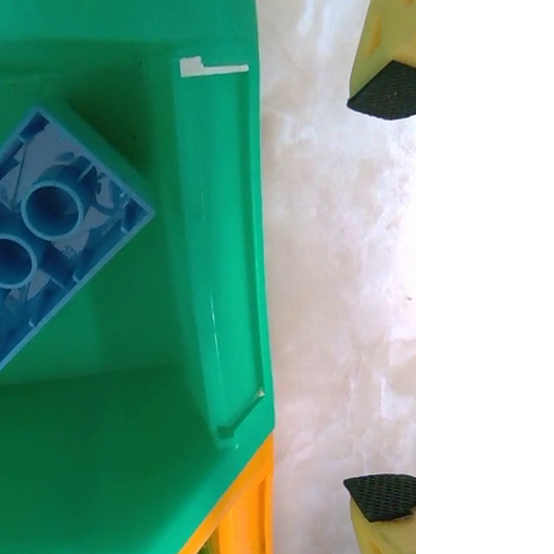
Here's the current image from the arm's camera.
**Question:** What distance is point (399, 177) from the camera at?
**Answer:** Around 163 mm.

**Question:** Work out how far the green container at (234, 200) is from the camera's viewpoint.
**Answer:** Around 120 mm.

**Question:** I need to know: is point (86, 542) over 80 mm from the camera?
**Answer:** Yes.

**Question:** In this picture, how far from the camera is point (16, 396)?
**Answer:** Around 164 mm.

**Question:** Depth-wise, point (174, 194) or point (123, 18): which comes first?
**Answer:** Point (123, 18).

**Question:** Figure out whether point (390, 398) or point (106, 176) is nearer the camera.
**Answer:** Point (106, 176).

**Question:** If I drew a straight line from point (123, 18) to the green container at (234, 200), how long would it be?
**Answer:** Around 51 mm.

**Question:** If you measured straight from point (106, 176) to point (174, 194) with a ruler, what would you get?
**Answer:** Around 16 mm.

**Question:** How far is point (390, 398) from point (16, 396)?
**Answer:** Around 144 mm.

